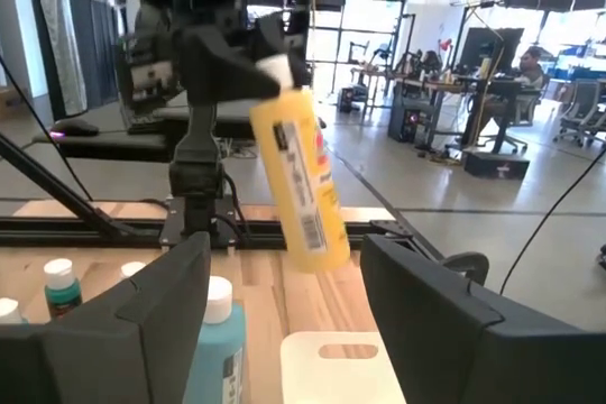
Prompt: What's the image-vertical offset of the teal bottle at (x=64, y=299) from the gripper's line in the wrist camera, in cm?
Response: down 17.0

Prompt: What's the image-vertical offset of the yellow bottle at (x=288, y=136) from the gripper's line in the wrist camera, in cm?
Response: up 2.6

Prompt: What's the image-vertical offset of the white cap at (x=219, y=306) from the gripper's line in the wrist camera, in cm?
Response: down 9.7

